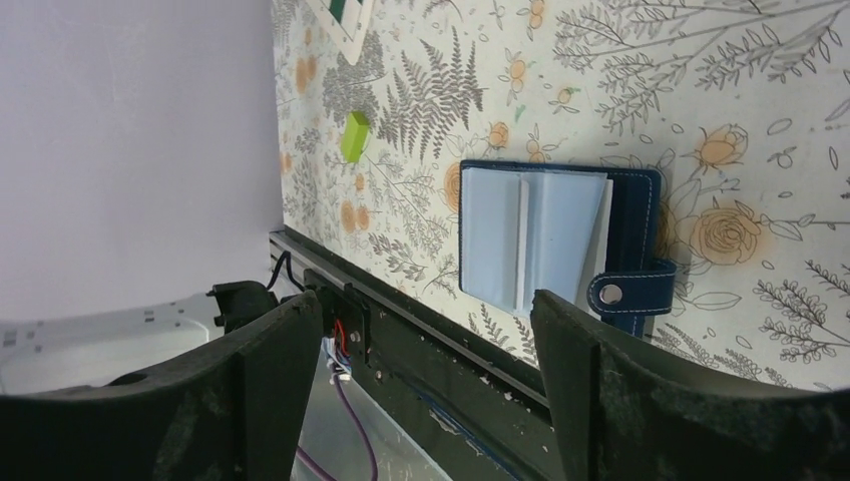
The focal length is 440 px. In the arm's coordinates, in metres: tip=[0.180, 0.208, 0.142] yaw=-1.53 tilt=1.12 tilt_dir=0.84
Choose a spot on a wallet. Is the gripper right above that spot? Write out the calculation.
Wallet: at (538, 207)
Spot straight below the gripper: (623, 255)
Offset right in the image ≈ -0.060 m
Offset up in the image ≈ 0.018 m
Image right, in the arm's axes = (cos(yaw), sin(yaw)) = (cos(-1.53), sin(-1.53)) = (0.041, -0.999)
Image up, in the arm's axes = (-sin(yaw), cos(yaw)) = (0.999, 0.041)
Move = offset right × image right + offset up × image up = -0.060 × (0.041, -0.999) + 0.018 × (0.999, 0.041) = (0.016, 0.061) m
Target = tip + move = (0.180, 0.208) + (0.016, 0.061) = (0.196, 0.269) m
Length of the move = √(0.016² + 0.061²) = 0.063 m
Lined up (within 0.02 m)? 0.063 ≥ 0.02, so no
